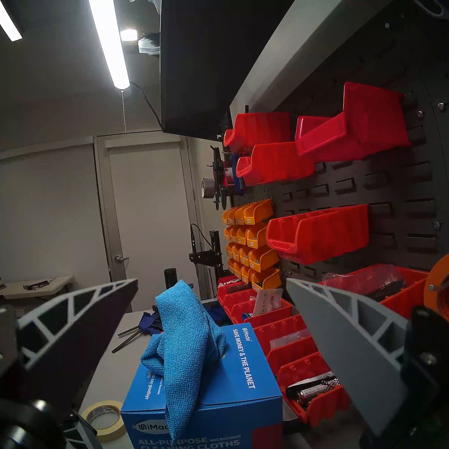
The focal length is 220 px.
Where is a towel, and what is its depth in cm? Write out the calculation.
Pixel: (190, 343)
Edges: (166, 421), (196, 297)
Apparent size = sqrt((196 - 166)^2 + (421 - 297)^2) = 128 px
Actual size ≈ 14.8 cm
Depth = focal length * actual size / apparent size = 220 * 14.8 / 128 = 25.4 cm
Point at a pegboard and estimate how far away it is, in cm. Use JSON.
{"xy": [420, 204], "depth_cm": 26.4}
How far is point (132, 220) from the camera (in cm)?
253.0
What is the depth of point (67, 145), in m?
2.356
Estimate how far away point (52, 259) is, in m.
2.347
